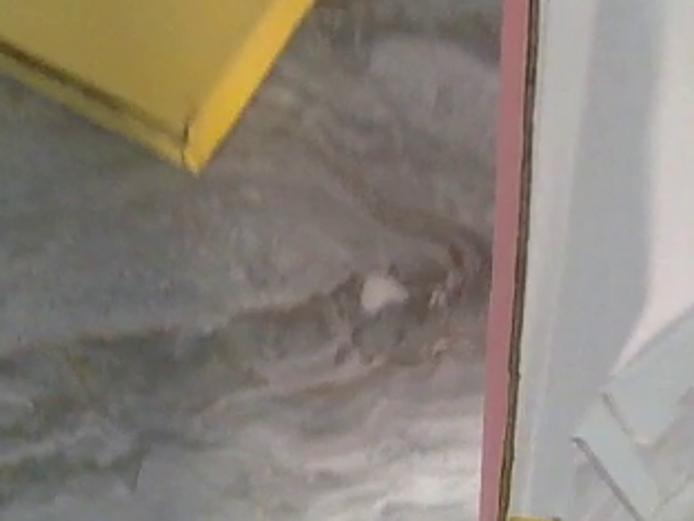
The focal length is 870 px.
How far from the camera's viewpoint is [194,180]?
1.365 ft

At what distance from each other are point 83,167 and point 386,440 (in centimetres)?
18.4

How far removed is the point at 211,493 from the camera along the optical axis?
0.383 m

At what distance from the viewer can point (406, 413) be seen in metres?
0.399

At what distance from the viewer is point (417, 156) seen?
1.412 ft

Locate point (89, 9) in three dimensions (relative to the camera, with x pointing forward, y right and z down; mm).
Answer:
(393, -109, -108)

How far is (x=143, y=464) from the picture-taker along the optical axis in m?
0.383

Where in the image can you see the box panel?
[648,49]

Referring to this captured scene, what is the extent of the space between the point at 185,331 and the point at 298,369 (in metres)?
0.052

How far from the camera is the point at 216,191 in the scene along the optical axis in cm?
41.6

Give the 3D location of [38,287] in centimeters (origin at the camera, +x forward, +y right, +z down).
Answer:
(39.7, -13.1, 1.1)

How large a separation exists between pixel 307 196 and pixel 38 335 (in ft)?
0.428

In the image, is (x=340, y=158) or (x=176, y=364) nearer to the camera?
(x=176, y=364)

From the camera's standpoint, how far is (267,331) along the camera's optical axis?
0.402 m

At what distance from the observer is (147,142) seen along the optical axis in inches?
15.77

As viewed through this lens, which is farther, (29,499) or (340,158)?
(340,158)

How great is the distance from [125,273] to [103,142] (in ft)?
0.205
